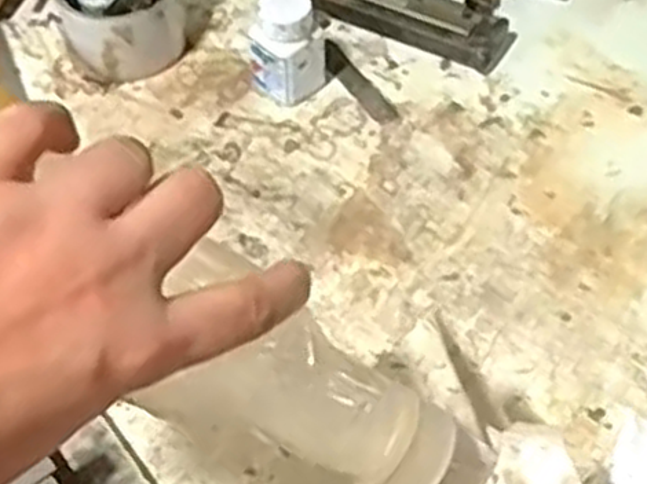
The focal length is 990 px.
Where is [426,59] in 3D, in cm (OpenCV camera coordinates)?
(7.5, -13.3, 72.5)

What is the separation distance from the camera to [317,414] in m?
0.339

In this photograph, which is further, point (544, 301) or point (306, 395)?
point (544, 301)

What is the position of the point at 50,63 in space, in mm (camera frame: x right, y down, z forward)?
(-196, -128, 740)

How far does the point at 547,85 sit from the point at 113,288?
1.621 ft

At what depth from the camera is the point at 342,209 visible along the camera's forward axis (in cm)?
64.0

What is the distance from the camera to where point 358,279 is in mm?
602

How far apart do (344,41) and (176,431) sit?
32.7 cm

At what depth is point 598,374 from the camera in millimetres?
549

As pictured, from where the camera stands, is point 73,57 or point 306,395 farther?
point 73,57

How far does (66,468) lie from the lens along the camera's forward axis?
50.8cm

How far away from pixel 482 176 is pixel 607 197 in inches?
3.23

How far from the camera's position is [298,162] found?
666 mm

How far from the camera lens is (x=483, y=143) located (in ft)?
2.191

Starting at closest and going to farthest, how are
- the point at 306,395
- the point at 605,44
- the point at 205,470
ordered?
the point at 306,395, the point at 205,470, the point at 605,44

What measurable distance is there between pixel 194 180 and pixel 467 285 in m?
0.325

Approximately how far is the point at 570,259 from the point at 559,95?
0.147 metres

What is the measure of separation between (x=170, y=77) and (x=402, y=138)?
0.583ft

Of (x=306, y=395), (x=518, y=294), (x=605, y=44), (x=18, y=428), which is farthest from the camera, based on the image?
(x=605, y=44)

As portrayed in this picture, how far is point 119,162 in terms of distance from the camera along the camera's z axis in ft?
0.940

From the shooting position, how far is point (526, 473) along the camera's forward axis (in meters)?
0.354

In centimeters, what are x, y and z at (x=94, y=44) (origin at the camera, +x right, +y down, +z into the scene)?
(-15.7, -13.5, 70.2)

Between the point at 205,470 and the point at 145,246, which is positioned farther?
the point at 205,470
